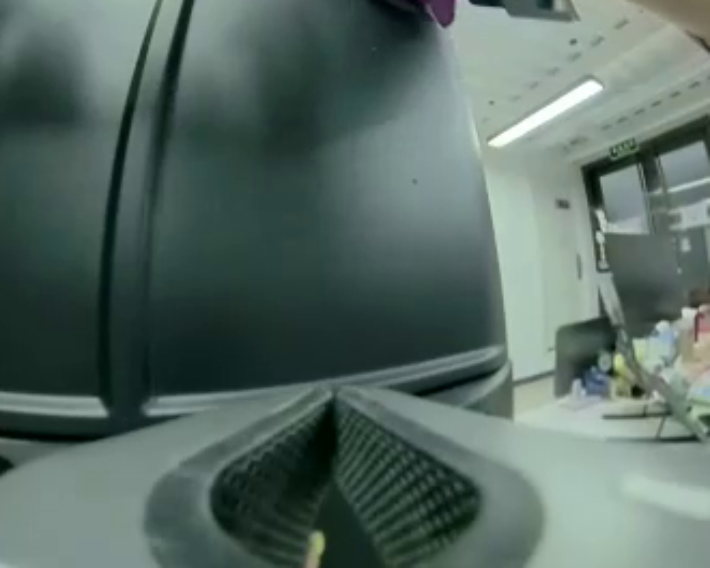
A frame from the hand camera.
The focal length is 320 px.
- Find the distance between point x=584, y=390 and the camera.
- 921 mm.
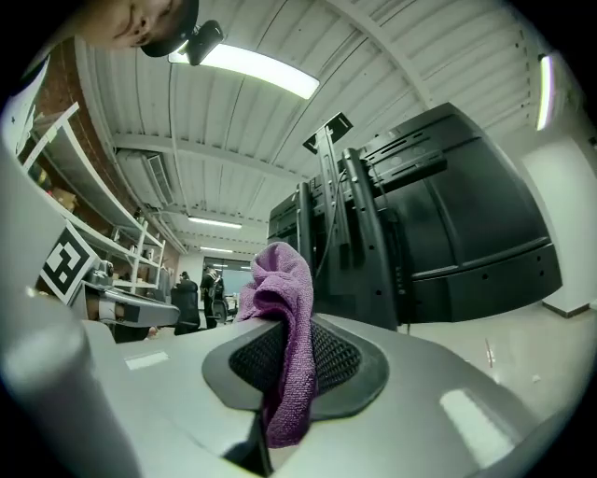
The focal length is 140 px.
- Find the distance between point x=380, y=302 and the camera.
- 245 mm.
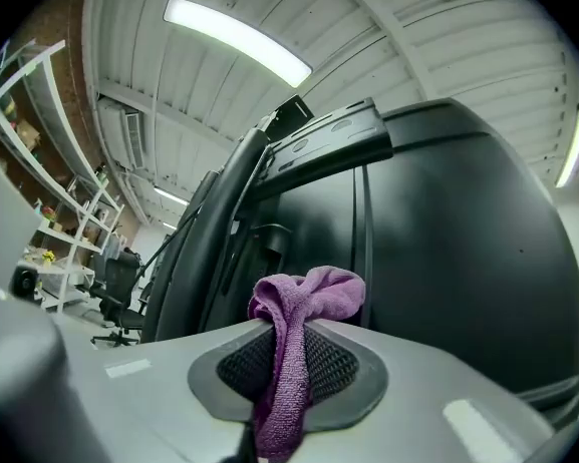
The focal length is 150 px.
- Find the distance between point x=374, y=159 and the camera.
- 136 mm.
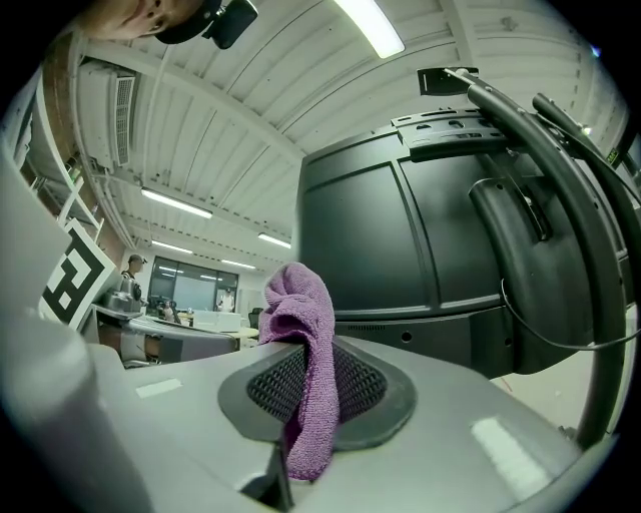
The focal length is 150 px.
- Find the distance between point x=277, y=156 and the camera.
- 1696 mm.
